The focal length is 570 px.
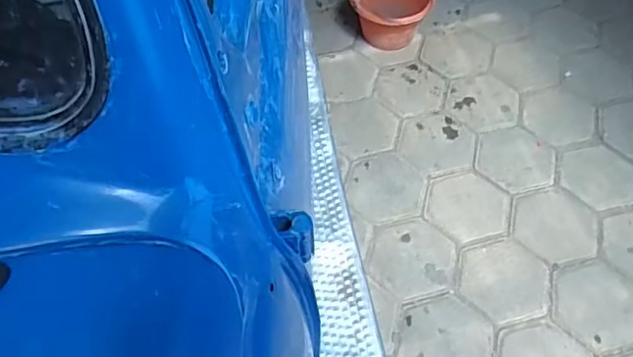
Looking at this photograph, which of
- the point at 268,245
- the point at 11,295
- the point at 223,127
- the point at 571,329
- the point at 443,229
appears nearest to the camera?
the point at 11,295

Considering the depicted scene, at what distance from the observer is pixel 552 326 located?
1218 millimetres

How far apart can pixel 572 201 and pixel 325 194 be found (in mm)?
629

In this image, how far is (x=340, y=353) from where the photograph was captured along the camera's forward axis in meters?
1.003

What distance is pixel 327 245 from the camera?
3.639ft

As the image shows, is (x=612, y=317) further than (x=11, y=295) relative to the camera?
Yes

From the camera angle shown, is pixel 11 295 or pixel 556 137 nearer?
pixel 11 295

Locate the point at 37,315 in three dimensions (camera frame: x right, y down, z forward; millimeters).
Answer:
(-169, 83, 347)

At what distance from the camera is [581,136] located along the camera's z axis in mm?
1477

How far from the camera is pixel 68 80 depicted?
1.185ft

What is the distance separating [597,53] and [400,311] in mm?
997

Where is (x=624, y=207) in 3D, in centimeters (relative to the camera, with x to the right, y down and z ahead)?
(73.1, 6.8, 135.8)

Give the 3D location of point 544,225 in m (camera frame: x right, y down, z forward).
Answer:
(0.539, 0.110, 1.356)

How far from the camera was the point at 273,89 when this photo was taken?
544 millimetres

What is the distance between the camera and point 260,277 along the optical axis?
437 mm

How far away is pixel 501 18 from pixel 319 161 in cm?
84.7

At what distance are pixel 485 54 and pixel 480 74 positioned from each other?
69 millimetres

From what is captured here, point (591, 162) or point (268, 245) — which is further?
point (591, 162)

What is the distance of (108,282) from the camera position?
37.1cm

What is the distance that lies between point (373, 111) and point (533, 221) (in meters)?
0.497

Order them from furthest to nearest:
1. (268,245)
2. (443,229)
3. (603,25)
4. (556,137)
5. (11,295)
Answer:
(603,25), (556,137), (443,229), (268,245), (11,295)

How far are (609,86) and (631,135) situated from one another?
18.0 centimetres

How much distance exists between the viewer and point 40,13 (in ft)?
1.122
